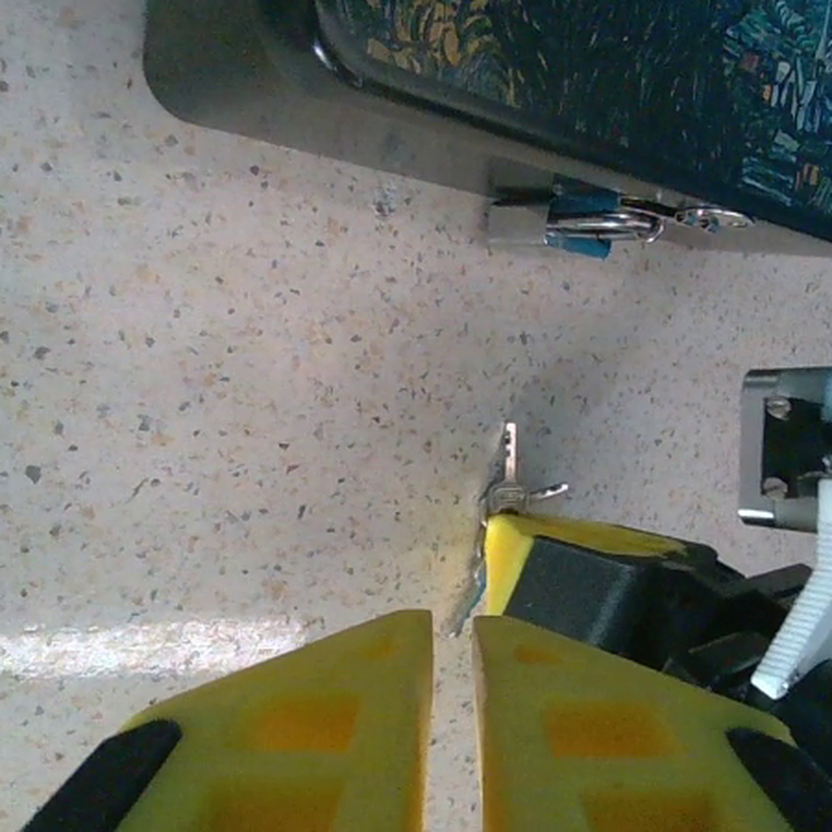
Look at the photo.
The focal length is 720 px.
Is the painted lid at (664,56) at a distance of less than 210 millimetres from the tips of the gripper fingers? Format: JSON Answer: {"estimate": true}
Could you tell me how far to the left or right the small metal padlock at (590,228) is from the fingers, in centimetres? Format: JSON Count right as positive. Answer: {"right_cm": 3.8}
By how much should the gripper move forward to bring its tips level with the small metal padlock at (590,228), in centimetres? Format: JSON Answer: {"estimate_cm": 13.3}
